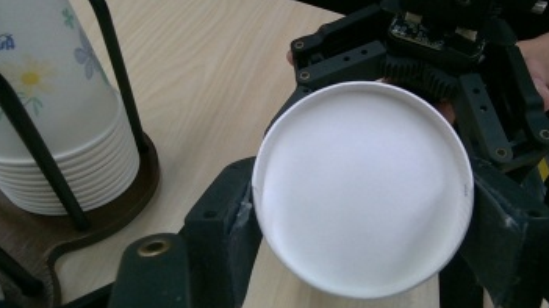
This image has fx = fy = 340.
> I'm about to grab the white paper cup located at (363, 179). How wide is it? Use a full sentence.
The real-world width of the white paper cup located at (363, 179) is close to 5.1 cm.
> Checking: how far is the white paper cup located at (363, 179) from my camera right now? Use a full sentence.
Along the camera's viewing axis, the white paper cup located at (363, 179) is 8.2 cm out.
